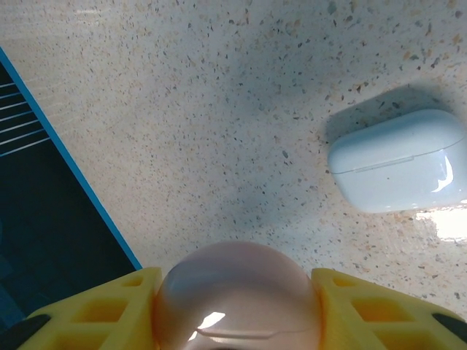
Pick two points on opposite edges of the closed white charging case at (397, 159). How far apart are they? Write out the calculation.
Actual span ~ 4.3 cm
Edge pixels: (394, 118), (402, 209)
Apparent span = sqrt((402 - 394)**2 + (209 - 118)**2) = 91 px
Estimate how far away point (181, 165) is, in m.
0.271
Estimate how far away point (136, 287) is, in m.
0.077
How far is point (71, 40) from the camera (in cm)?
29.5
